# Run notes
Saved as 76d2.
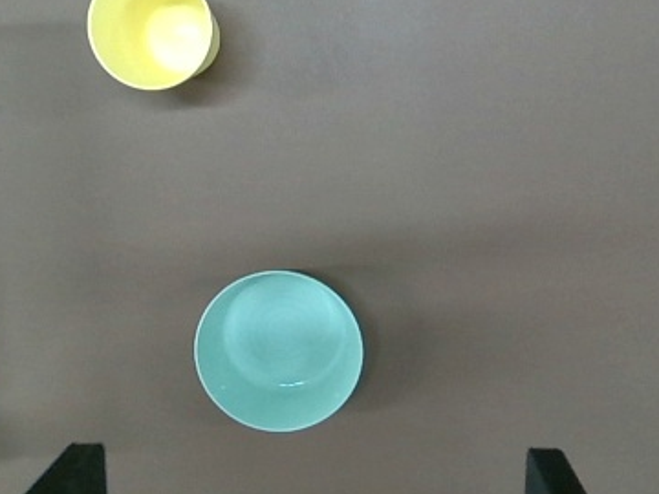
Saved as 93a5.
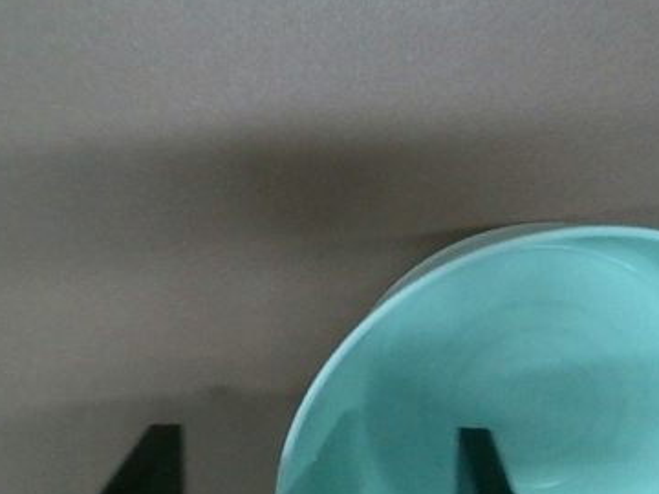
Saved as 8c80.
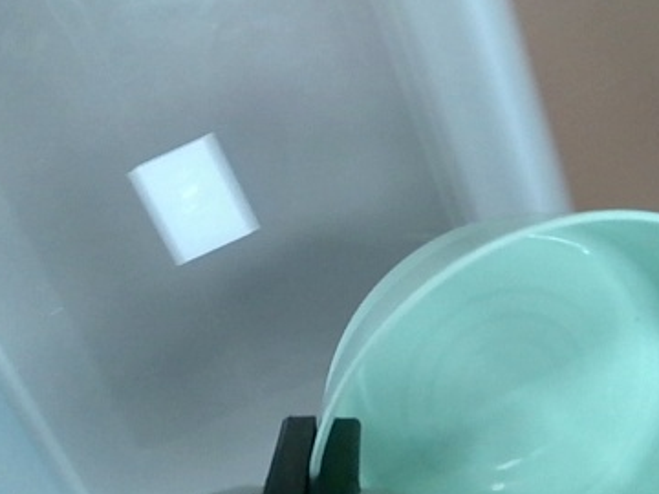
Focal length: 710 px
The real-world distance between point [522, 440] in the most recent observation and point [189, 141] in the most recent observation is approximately 17.6 centimetres.
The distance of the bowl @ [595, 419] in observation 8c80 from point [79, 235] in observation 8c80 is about 21.6 centimetres.
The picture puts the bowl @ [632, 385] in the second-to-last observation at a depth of 17.6 centimetres.
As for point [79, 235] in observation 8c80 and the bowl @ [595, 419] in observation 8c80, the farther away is point [79, 235] in observation 8c80.
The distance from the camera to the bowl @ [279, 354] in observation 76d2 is 56.3 centimetres.
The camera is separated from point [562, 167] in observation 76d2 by 52.3 centimetres.
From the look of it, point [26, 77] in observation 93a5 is 16.2 centimetres from the camera.
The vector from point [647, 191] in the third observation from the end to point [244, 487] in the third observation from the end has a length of 39.4 centimetres.
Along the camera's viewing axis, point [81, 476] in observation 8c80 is 34.3 centimetres out.
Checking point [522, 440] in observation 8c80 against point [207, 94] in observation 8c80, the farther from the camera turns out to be point [207, 94] in observation 8c80.
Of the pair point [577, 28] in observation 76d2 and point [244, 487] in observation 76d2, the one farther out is point [244, 487] in observation 76d2.
